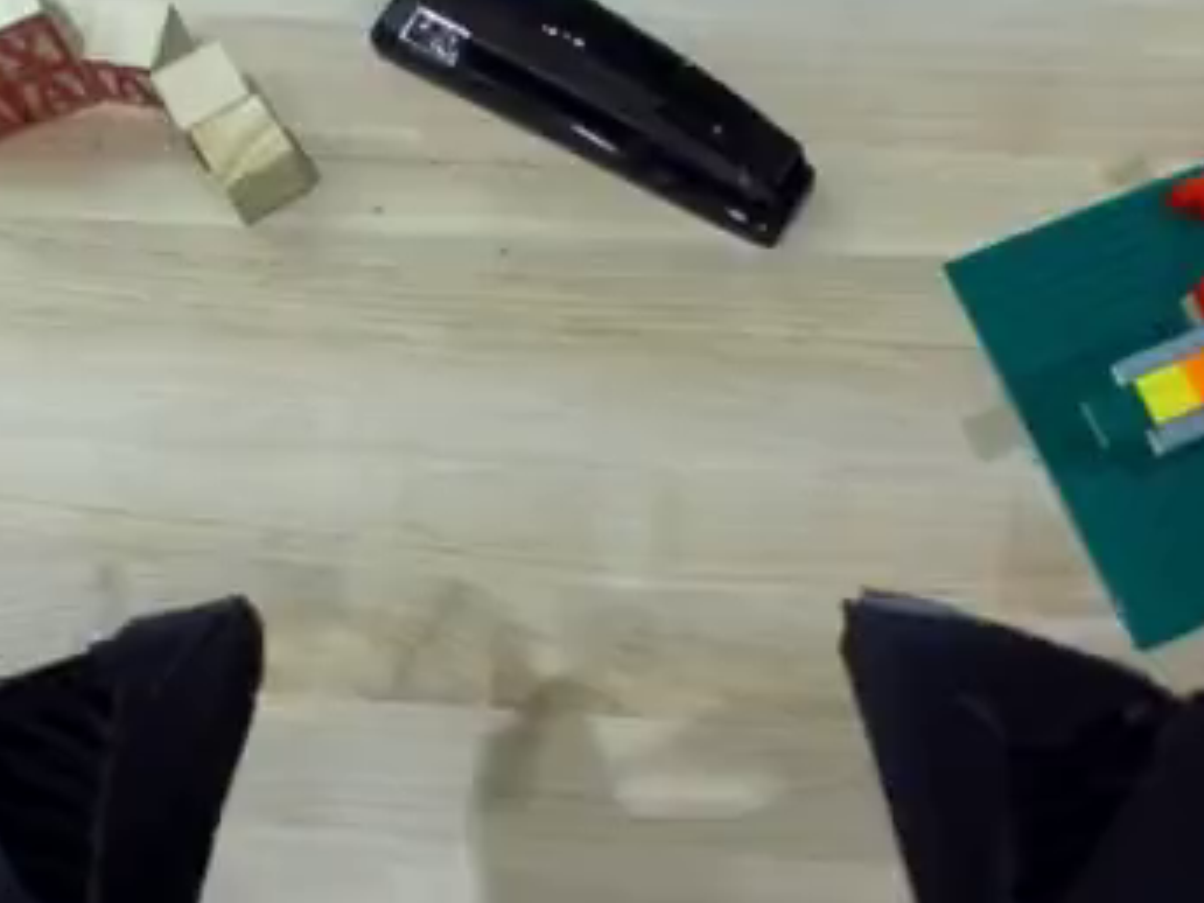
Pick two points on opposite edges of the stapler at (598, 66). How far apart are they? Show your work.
True size ≈ 5.6 cm
Edges: (560, 144), (623, 18)
Apparent size = √((623 - 560)² + (144 - 18)²) = 141 px
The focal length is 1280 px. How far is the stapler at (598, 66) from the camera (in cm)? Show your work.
Depth = focal length × true size / apparent size = 1280 × 5.6 / 141 = 50.8 cm
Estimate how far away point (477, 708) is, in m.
0.457
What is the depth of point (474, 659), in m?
0.461
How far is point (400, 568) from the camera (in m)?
0.470
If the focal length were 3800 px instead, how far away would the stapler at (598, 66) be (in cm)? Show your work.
Depth = focal length × true size / apparent size = 3800 × 5.6 / 141 = 150.9 cm
